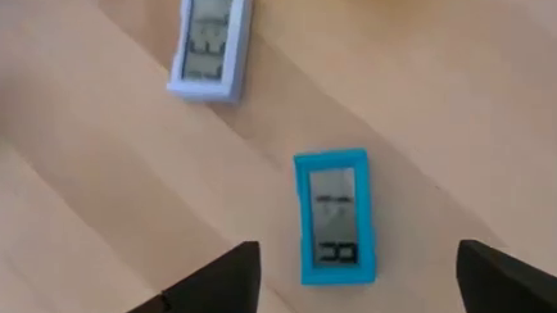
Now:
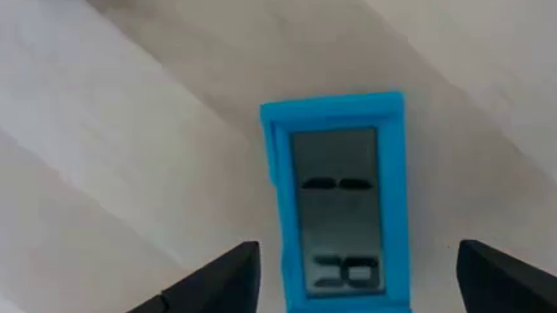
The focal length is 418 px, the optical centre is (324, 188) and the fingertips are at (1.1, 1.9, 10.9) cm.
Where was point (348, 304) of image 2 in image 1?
[337, 270]
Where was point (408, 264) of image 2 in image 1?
[373, 248]
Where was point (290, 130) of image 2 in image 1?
[308, 168]
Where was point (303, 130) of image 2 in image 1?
[315, 169]
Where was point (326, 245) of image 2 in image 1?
[327, 236]
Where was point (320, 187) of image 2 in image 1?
[323, 201]
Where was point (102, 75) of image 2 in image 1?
[215, 147]
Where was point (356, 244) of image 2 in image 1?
[343, 235]
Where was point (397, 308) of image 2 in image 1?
[366, 273]
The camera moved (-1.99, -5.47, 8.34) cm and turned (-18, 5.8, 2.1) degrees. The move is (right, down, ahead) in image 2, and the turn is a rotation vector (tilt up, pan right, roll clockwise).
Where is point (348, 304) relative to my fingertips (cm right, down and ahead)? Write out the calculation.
Same point in image 1: (337, 270)
Lens distortion: small
Without the rotation = (337, 270) rotated by (18, -5.8, -2.1) degrees = (295, 138)
Shift in y = 138 - 304 = -166 px
Pixels from centre = 138 - 188 = -50 px
Depth = (focal length * move down - pixels from centre * move ahead) / shift = (418 * (-5.47) - (-50) * 8.34) / (-166) = (-2286.46 - (-417)) / (-166) = -1869.46 / (-166) = 11.3 cm
Right of the camera = (x - centre x) * depth / focal length = (348 - 324) * 11.3 / 418 = 0.6 cm
Down from the camera = (y - centre y) * depth / focal length = (304 - 188) * 11.3 / 418 = 3.1 cm
From the fingertips = (right, down, depth) - fingertips = (0.6, 3.1, 11.3) - (1.1, 1.9, 10.9) = (-0.5, 1.2, 0.4) cm
Between the fingers? maybe
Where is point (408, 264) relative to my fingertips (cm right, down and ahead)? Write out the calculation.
Same point in image 1: (373, 248)
Lens distortion: small
Without the rotation = (373, 248) rotated by (18, -5.8, -2.1) degrees = (330, 114)
Shift in y = 114 - 264 = -150 px
Pixels from centre = 114 - 188 = -74 px
Depth = (focal length * move down - pixels from centre * move ahead) / shift = (418 * (-5.47) - (-74) * 8.34) / (-150) = (-2286.46 - (-617.16)) / (-150) = -1669.3 / (-150) = 11.1 cm
Right of the camera = (x - centre x) * depth / focal length = (408 - 324) * 11.1 / 418 = 2.2 cm
Down from the camera = (y - centre y) * depth / focal length = (264 - 188) * 11.1 / 418 = 2.0 cm
From the fingertips = (right, down, depth) - fingertips = (2.2, 2.0, 11.1) - (1.1, 1.9, 10.9) = (1.1, 0.1, 0.2) cm
Between the fingers? yes
